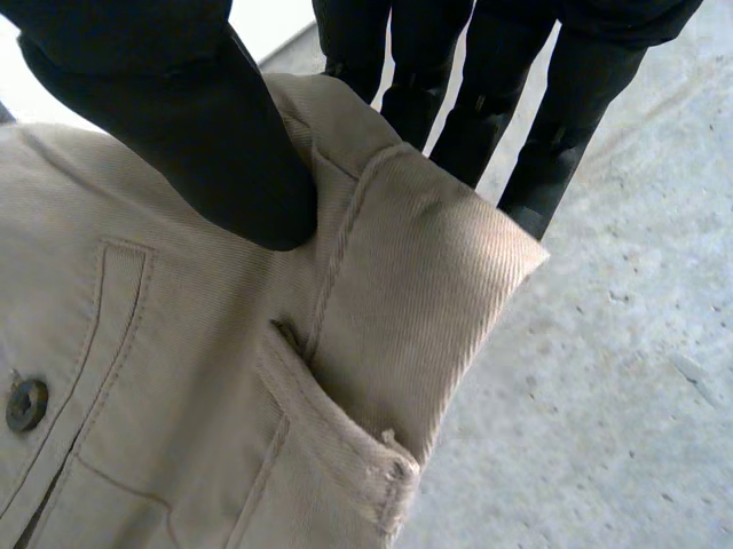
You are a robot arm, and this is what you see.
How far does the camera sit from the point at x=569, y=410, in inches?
Close to 23.5 in.

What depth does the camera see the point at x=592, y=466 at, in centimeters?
Depth: 57.2 cm.

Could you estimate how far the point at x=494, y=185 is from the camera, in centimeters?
Somewhere near 71.2 cm.

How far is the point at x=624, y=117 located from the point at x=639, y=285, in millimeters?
Approximately 266 mm.

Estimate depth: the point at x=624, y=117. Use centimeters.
That's 68.6 cm.

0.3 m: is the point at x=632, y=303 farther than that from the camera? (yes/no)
Yes.

